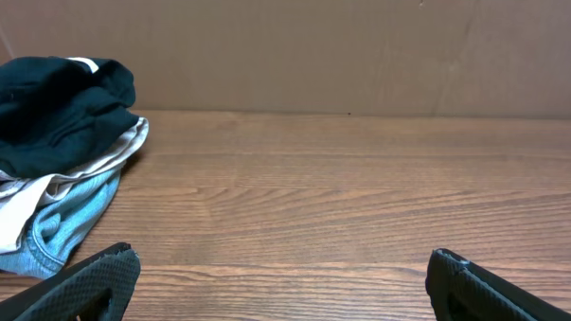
Q: remaining end effector advance to the black garment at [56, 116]? Reply in plain English.
A: 8.8 inches in the pointing direction.
Q: In which lateral direction, left or right, does the black garment sit relative to the gripper? Reply in plain English.
A: For the black garment, it's left.
